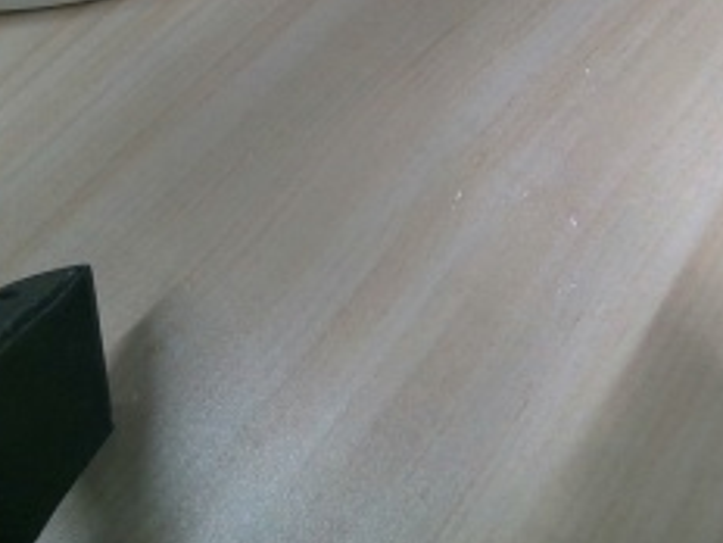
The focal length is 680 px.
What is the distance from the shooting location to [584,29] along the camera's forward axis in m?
0.13

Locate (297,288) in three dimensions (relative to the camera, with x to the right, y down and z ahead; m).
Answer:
(-0.010, 0.003, 0.105)

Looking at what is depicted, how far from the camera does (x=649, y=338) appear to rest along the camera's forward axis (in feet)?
0.33

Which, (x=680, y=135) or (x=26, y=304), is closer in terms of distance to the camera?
(x=26, y=304)

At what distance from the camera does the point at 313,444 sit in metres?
0.10

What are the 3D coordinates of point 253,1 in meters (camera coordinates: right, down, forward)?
(-0.021, -0.053, 0.131)

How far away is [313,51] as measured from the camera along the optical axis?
0.12m

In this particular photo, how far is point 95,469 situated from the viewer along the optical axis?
93 millimetres

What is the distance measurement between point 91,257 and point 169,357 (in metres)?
0.02

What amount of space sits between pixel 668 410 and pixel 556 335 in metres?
0.02

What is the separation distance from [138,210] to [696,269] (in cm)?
9.0

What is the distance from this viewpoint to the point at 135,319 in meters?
0.10

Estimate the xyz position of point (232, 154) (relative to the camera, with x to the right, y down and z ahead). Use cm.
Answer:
(-2.2, -2.0, 11.5)

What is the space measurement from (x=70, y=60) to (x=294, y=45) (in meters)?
0.04

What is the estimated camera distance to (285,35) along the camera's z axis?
0.13 meters

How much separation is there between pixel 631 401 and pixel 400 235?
42 mm

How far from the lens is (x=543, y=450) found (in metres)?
0.10

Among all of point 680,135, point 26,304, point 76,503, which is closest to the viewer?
point 26,304

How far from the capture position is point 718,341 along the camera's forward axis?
0.10m

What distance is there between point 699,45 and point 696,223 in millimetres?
40

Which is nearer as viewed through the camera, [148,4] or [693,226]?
[693,226]

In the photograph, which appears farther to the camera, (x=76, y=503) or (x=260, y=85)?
(x=260, y=85)

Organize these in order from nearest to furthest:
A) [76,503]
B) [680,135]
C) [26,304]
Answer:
[26,304] → [76,503] → [680,135]
